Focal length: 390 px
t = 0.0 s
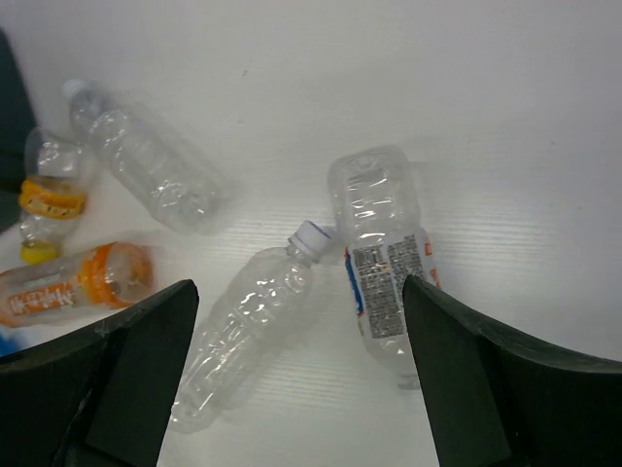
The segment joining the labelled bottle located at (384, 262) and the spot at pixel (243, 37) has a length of 281mm.
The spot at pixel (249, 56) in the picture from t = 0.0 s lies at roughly 387mm from the camera.
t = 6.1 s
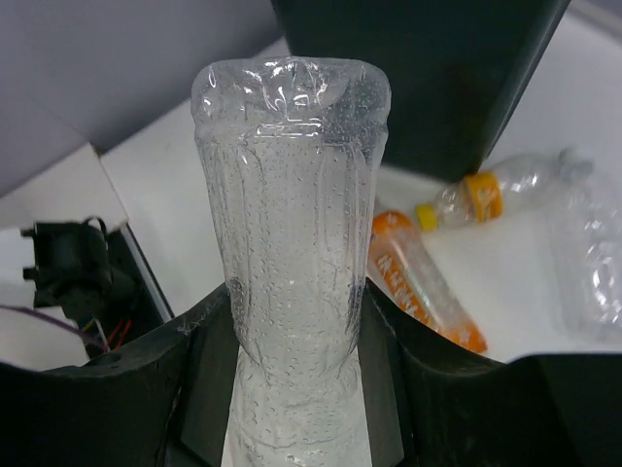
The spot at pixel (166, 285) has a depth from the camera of 490mm.
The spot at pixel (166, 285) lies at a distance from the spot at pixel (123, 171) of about 216mm.
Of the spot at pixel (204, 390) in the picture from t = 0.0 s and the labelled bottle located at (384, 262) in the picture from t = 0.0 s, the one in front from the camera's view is the labelled bottle located at (384, 262) in the picture from t = 0.0 s.
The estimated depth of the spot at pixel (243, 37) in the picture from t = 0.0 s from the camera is 390mm.
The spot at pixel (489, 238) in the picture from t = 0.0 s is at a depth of 307mm.
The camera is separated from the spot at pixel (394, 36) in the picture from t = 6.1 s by 313mm.
